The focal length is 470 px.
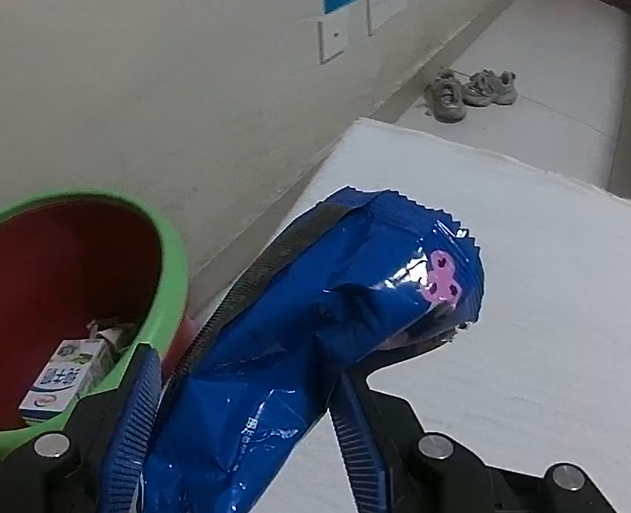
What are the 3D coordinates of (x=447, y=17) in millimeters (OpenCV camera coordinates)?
(426, -712, 1247)

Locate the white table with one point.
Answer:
(581, 378)

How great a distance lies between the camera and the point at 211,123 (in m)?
0.67

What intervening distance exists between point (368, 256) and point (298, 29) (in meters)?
0.73

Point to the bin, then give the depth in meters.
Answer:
[59,271], 0.422 meters

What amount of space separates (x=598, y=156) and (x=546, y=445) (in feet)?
3.71

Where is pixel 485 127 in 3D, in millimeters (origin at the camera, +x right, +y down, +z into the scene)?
(468, -341, 1176)

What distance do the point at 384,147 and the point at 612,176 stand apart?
0.97 meters

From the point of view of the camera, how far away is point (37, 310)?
421 mm

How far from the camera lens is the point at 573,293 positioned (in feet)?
1.04

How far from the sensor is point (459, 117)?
118.3 cm

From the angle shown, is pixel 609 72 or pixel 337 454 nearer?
pixel 337 454

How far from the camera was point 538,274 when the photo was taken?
32.9 cm

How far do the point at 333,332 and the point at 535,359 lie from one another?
240 millimetres

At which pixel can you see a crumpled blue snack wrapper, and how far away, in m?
[302, 369], 0.105 m

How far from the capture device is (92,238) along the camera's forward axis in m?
0.41

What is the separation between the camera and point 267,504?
0.24 m

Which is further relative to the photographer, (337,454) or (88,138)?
(88,138)

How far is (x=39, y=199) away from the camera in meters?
0.37

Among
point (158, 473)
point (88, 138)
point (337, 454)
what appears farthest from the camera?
point (88, 138)
